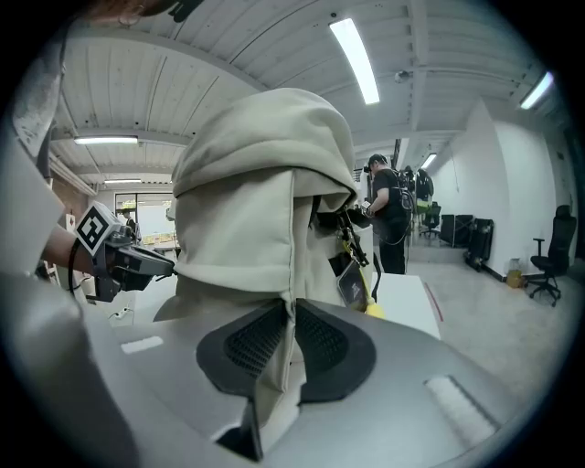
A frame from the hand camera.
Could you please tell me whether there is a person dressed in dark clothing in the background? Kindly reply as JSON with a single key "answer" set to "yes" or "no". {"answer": "yes"}
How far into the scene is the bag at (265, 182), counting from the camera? about 0.110 meters
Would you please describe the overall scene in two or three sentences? A gripper with black textured pads is holding part of a beige fabric item that fills the middle of the view. Behind it is a bright indoor workspace with white walls, a pale ceiling and a white table, where someone is standing. A second device with a black-and-white square marker is on the left, and an office chair is on the right.
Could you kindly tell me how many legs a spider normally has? A spider normally has eight legs.
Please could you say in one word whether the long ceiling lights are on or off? On
